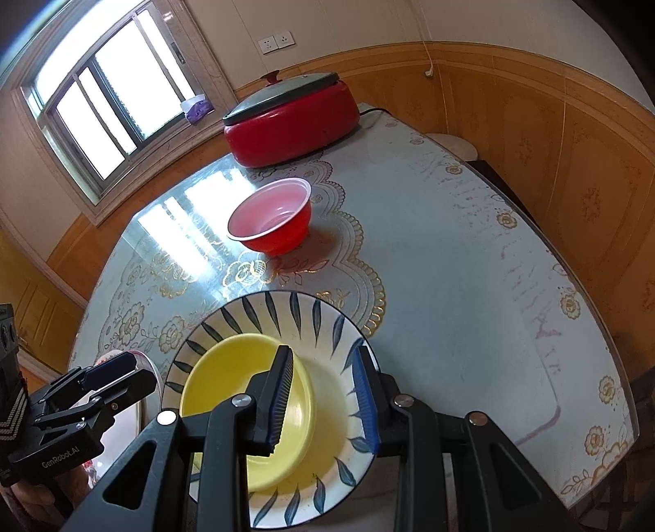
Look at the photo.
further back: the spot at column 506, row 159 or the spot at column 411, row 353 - the spot at column 506, row 159
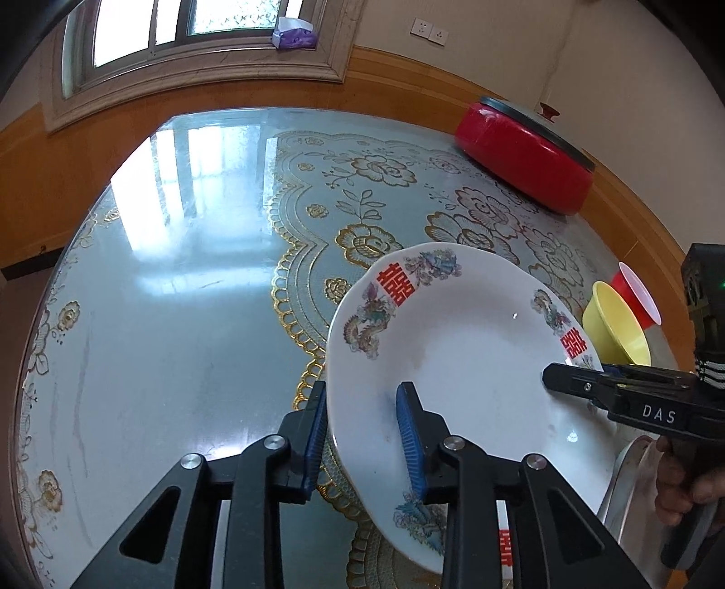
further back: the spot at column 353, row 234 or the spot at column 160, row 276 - the spot at column 353, row 234
